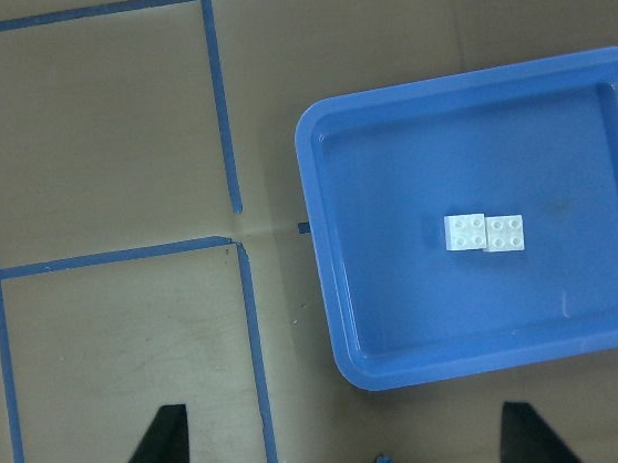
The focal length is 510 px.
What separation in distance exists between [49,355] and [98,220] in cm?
13.7

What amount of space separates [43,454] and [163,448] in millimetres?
462

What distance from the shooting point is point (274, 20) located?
19.49 inches

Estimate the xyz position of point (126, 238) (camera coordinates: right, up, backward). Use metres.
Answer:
(-0.176, -0.007, -0.495)

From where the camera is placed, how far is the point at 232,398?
1.614 feet

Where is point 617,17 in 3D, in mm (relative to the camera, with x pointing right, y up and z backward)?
(298, 207, -489)

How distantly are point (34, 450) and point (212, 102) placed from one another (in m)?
0.38

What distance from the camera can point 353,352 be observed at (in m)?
0.47

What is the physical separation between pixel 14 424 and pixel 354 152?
1.374 feet

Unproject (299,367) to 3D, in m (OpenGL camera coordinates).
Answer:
(-0.009, -0.129, -0.491)

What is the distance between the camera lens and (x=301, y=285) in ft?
1.61

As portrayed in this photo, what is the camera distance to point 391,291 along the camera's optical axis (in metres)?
0.49

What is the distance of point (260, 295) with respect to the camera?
1.616 ft

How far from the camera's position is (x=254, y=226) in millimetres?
493

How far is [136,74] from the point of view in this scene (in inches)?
19.55

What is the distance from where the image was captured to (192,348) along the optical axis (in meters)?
0.49

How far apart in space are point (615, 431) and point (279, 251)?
36.0 centimetres

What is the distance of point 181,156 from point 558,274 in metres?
0.38
